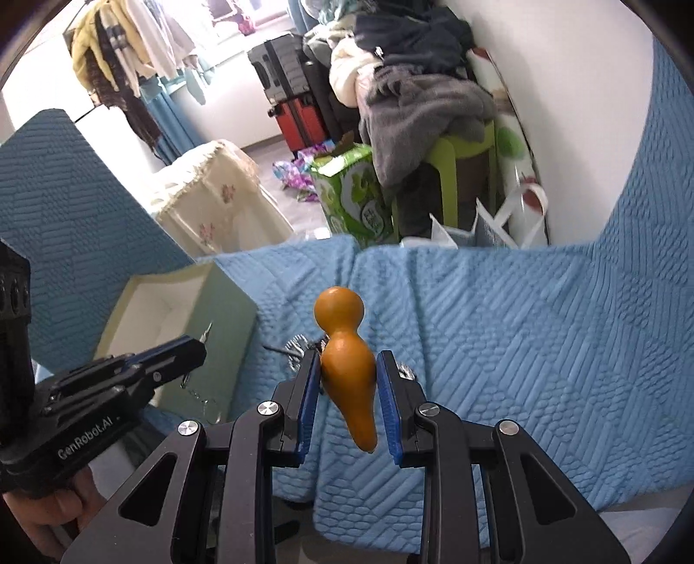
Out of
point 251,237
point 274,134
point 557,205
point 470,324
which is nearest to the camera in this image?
point 470,324

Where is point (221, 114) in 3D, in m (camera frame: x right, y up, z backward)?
(-1.052, 1.497, -1.741)

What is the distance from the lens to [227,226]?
2.182 feet

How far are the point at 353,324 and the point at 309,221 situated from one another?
3.540 ft

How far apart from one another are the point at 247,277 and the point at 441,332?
12.11 inches

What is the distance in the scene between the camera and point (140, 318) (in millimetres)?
370

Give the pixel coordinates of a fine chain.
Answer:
[197, 392]

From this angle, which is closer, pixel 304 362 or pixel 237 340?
pixel 304 362

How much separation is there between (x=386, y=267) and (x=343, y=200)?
0.46 meters

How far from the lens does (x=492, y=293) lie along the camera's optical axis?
0.923 ft

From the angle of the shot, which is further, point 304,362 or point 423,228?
point 423,228

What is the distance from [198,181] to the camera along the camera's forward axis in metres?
0.56

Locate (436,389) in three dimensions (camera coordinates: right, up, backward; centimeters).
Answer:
(9.0, -9.9, -23.9)

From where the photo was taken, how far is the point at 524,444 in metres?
0.05

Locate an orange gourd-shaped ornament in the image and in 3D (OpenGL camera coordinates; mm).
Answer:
[347,360], at (1, -32, -117)

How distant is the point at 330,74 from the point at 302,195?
24.44 inches

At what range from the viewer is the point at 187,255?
0.48m

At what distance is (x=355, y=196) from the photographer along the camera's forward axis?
75.2cm

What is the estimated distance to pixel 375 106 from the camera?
0.55 meters
